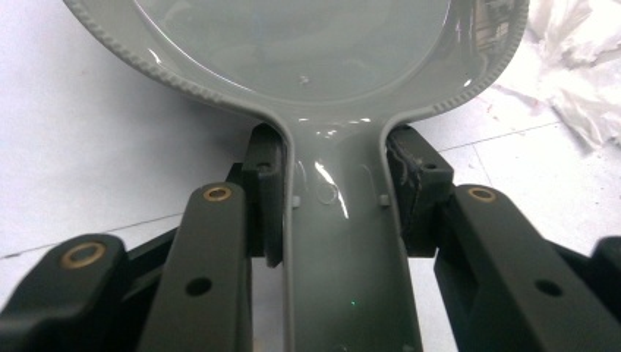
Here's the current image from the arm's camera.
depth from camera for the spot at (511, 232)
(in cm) I'd say 6.6 cm.
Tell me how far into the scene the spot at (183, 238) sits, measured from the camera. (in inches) It's roughly 2.5 in from the lens.
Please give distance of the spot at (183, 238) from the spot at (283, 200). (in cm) Close to 3.0 cm.
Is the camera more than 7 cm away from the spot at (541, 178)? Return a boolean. True
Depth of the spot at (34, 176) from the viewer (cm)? That's 11.3 cm.
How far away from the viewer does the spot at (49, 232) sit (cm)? Its depth is about 10.9 cm.
